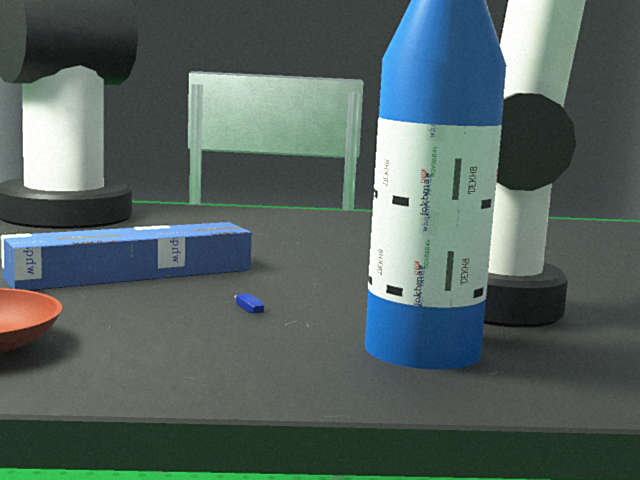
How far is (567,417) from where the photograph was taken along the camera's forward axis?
480mm

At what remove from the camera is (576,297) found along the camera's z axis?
2.400ft

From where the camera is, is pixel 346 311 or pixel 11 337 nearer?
pixel 11 337

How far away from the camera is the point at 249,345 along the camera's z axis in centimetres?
57.2

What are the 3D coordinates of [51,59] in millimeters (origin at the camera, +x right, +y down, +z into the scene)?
(-266, -179, 875)

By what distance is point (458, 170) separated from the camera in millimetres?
520

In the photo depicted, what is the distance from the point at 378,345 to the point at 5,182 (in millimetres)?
561

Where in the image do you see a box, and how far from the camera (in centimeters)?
(123, 255), 70.4 centimeters

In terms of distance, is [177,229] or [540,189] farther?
[177,229]

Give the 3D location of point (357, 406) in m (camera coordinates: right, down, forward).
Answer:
(0.020, 0.091, 0.481)

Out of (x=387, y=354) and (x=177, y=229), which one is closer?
(x=387, y=354)

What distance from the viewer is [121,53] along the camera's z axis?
91.5 cm

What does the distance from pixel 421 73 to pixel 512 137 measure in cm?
13.2

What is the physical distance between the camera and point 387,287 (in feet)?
1.79

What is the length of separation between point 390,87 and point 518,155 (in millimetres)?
136

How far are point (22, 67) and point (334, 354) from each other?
0.49m

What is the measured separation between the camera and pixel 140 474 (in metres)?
1.90

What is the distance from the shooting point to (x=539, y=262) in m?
0.65
